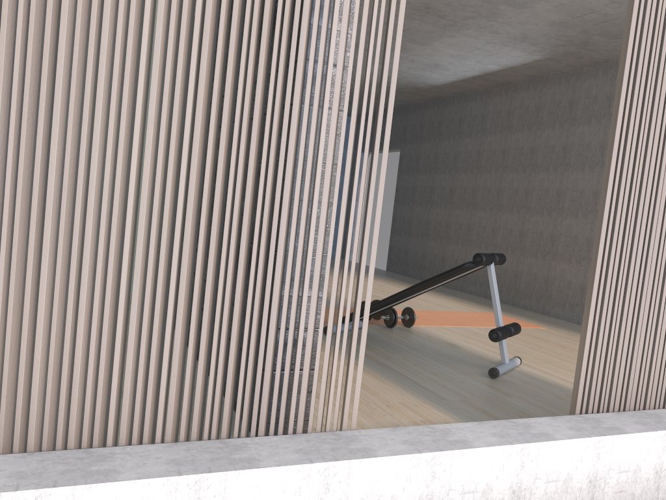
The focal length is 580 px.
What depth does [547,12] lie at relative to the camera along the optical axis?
191 inches

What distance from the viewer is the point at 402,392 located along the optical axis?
304cm

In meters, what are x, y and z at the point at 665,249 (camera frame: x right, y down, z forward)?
(1.31, 0.00, 2.27)

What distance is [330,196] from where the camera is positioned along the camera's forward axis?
7.22 feet

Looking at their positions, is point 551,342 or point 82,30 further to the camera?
point 551,342

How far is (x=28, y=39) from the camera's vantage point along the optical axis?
4.24 ft

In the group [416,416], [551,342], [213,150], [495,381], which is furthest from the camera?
[551,342]

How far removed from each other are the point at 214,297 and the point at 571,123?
5.87m

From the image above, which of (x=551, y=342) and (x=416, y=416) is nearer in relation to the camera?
(x=416, y=416)

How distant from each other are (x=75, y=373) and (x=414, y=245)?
789 cm

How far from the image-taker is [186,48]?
57.0 inches

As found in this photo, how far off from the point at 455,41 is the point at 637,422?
4.70 m

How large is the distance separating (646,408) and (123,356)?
202 cm

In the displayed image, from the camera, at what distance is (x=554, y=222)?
6514 millimetres

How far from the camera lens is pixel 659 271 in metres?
2.28

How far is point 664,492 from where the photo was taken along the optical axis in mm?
2097

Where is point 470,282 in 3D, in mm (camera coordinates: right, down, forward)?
(1851, 442, 7762)

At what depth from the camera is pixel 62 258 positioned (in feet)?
4.50

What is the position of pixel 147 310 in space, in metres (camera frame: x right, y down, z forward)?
(-0.47, 0.15, 1.46)

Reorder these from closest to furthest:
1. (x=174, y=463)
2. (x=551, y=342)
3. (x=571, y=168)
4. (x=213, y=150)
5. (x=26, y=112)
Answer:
(x=26, y=112) < (x=174, y=463) < (x=213, y=150) < (x=551, y=342) < (x=571, y=168)

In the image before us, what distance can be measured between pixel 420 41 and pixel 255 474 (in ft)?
18.0

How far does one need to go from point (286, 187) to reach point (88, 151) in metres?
0.50

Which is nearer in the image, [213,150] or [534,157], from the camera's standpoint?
[213,150]
